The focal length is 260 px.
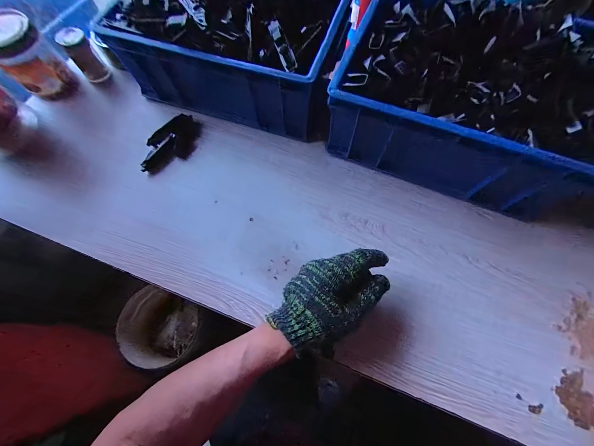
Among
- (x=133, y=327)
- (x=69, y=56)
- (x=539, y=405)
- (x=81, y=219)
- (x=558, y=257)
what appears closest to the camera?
(x=539, y=405)

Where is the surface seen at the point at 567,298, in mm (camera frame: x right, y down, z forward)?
(371, 103, 354)

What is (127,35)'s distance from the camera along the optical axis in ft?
1.231

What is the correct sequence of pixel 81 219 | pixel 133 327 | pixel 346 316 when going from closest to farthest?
pixel 346 316 → pixel 81 219 → pixel 133 327

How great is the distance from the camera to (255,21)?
1.138 ft

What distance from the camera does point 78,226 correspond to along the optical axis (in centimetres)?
69.2

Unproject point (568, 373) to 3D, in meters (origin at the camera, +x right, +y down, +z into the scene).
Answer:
(0.336, 0.186, 0.320)

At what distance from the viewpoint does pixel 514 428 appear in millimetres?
301

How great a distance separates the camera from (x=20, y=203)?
456 millimetres

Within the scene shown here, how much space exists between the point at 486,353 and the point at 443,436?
0.786 feet

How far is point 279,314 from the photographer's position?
30.9 cm

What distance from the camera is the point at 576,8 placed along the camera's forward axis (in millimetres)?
1248

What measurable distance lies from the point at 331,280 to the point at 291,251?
0.111 metres

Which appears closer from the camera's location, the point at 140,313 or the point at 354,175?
the point at 354,175

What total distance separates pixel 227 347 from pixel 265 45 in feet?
1.304

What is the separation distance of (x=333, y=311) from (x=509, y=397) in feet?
0.815

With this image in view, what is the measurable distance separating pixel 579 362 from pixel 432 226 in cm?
23.4

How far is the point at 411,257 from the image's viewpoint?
0.378 metres

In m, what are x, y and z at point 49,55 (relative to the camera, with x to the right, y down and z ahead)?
(-0.453, -0.306, 0.474)

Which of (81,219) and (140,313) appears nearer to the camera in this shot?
(81,219)

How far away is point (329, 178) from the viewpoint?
41.9 centimetres

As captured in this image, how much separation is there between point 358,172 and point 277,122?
160mm

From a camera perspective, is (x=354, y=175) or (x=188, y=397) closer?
(x=188, y=397)
